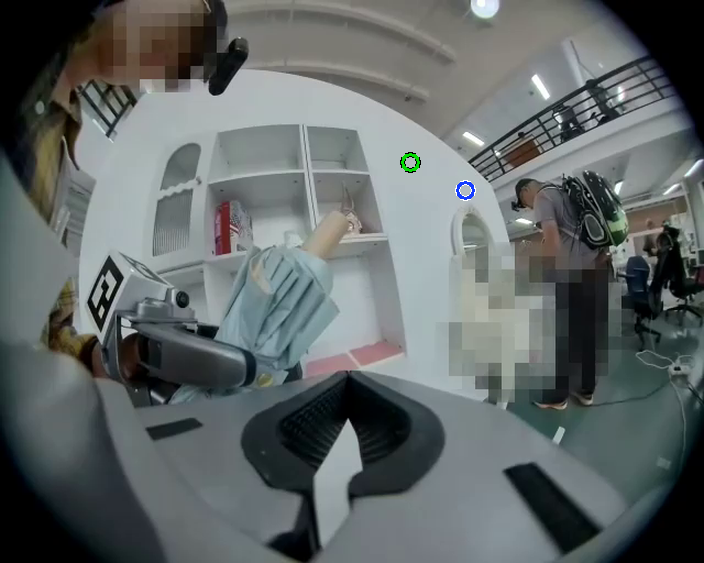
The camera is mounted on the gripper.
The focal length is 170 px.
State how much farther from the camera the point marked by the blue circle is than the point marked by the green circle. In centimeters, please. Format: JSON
{"answer_cm": 19.3}
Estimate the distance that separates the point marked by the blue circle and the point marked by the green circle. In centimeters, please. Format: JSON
{"answer_cm": 64.4}
